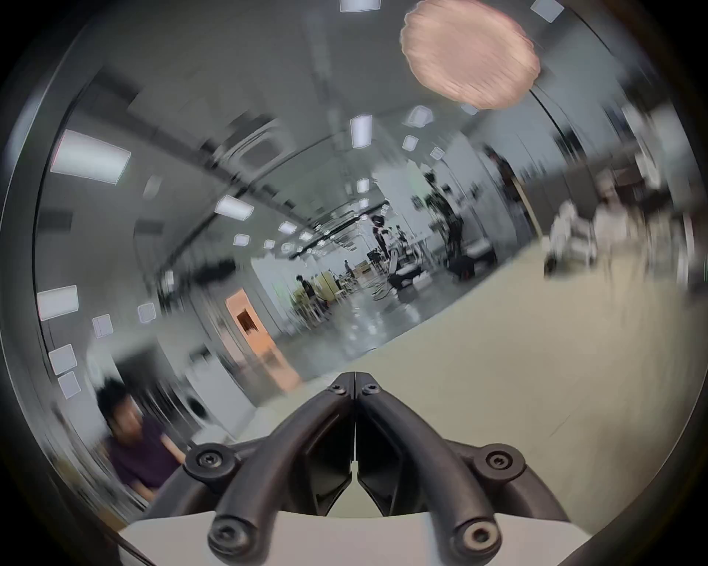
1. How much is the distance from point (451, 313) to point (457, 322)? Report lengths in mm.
About 105 mm.
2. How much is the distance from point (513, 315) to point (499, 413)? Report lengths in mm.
About 329 mm.
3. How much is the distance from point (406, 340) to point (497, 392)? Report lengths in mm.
About 568 mm.
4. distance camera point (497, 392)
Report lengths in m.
About 0.341 m.
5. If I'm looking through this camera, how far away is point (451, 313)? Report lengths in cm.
About 82.1 cm.
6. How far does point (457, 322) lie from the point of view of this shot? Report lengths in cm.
About 72.0 cm.
